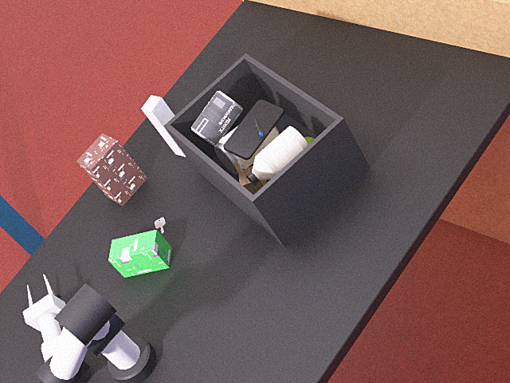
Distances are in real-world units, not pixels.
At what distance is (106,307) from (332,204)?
575 mm

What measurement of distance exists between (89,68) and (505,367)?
8.184ft

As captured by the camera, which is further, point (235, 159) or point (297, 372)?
point (235, 159)

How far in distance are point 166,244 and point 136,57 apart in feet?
7.361

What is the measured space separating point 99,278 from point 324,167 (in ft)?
2.034

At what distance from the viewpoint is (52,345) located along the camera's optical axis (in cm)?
209.2

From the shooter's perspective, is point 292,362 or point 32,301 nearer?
point 292,362

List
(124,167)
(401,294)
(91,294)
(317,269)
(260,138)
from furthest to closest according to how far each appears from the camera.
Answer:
(401,294) > (124,167) > (260,138) > (317,269) > (91,294)

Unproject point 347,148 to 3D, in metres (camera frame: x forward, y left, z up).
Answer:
(2.070, -0.196, 0.091)

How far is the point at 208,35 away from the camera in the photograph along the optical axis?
13.784ft

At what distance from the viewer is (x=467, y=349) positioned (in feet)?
9.119

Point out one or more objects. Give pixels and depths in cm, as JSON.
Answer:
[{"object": "box", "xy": [140, 254], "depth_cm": 217.5}]

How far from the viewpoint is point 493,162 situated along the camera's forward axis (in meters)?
2.589

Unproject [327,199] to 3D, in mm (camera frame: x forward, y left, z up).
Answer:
(2112, -159, -18)

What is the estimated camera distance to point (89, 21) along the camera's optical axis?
4671 millimetres

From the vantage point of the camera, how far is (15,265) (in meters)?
3.823

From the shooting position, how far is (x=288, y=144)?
2089 mm

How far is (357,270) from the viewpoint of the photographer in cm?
198.7
